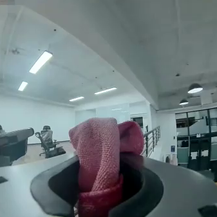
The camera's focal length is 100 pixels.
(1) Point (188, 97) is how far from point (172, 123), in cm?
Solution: Approximately 223.1 centimetres
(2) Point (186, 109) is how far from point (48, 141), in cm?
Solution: Approximately 869.6 centimetres
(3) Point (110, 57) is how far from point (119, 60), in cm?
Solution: Approximately 14.9 centimetres
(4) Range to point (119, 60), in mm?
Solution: Approximately 1348 millimetres
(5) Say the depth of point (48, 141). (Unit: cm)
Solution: Approximately 360.5 centimetres
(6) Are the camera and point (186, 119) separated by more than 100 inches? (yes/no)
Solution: Yes
